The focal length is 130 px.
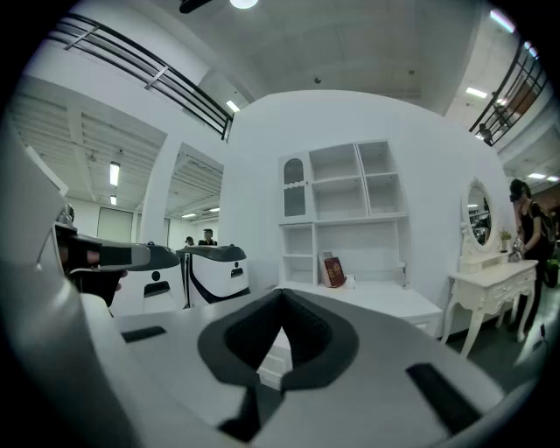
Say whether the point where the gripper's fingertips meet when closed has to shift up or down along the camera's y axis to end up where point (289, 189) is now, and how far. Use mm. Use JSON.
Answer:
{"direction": "up", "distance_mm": 352}

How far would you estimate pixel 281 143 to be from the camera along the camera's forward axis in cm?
161.6

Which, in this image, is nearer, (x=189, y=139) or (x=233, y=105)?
(x=189, y=139)

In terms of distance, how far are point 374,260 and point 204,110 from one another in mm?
3615

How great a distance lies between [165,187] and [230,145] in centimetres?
145.4

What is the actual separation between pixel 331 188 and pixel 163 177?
187.9cm

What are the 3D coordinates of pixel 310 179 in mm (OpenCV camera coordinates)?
(238, -366, 1073)

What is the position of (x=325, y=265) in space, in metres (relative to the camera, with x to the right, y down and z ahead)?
(0.352, 0.341, 1.005)

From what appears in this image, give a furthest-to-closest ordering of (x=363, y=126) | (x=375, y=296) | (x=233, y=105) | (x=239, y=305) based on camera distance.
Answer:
1. (x=233, y=105)
2. (x=363, y=126)
3. (x=375, y=296)
4. (x=239, y=305)

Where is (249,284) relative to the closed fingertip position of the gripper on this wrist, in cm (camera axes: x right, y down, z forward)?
(-39.7, 72.1, 143.7)

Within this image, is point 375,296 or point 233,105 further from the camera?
point 233,105

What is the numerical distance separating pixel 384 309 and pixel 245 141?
2615 millimetres

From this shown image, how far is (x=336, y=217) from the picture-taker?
118.7 centimetres

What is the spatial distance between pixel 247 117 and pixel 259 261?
2.602 metres

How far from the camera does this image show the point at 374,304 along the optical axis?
1.866 ft

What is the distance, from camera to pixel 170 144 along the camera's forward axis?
49.37 inches

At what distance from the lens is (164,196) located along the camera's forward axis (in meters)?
1.231

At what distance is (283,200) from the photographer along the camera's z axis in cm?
116.2

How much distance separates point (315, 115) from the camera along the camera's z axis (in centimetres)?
144.2

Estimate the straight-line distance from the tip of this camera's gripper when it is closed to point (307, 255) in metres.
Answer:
0.961

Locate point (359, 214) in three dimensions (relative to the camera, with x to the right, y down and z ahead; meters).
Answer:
(0.698, -0.075, 1.097)

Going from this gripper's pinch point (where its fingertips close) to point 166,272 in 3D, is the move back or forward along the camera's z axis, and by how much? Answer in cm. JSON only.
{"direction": "forward", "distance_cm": 51.7}

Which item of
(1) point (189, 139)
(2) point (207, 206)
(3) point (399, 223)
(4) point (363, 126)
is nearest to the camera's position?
(3) point (399, 223)

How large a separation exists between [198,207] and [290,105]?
5.139 meters

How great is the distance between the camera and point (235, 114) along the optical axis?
2.370 m

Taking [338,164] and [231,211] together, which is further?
[231,211]

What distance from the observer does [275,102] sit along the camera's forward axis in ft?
6.067
